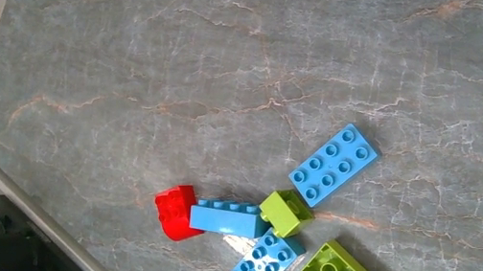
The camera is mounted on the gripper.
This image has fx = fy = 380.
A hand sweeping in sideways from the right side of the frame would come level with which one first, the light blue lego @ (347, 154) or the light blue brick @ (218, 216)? the light blue lego
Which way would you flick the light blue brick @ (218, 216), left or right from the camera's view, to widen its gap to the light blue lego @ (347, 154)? left
